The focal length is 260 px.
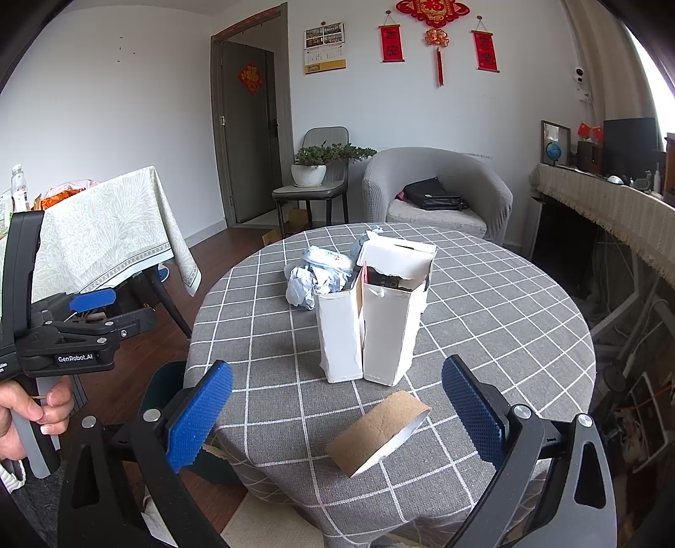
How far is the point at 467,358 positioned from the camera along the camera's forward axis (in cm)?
19.2

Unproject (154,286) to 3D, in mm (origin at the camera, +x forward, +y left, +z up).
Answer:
(727, 621, -8)

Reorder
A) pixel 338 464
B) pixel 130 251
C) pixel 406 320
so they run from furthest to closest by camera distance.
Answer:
pixel 130 251
pixel 406 320
pixel 338 464

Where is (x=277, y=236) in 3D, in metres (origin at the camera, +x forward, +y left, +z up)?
(1.890, 0.441, 0.359)

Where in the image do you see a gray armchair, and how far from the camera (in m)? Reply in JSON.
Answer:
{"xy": [480, 184], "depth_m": 1.078}

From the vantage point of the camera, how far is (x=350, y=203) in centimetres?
178.9

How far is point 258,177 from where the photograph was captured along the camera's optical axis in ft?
8.45

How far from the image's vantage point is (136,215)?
54.2 cm

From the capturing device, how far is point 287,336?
233mm

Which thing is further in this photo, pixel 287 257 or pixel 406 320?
pixel 287 257

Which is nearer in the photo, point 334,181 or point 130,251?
point 130,251

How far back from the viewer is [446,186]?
1349mm

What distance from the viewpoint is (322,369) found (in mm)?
197

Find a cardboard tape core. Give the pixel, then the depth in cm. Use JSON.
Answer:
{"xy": [377, 430], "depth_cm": 12.1}

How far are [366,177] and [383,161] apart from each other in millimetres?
280

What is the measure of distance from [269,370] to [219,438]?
0.231 feet

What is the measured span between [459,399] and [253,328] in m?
0.20

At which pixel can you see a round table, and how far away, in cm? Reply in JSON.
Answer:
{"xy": [506, 321], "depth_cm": 22.7}

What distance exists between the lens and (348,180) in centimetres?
169.8

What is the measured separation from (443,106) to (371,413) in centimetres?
175.8
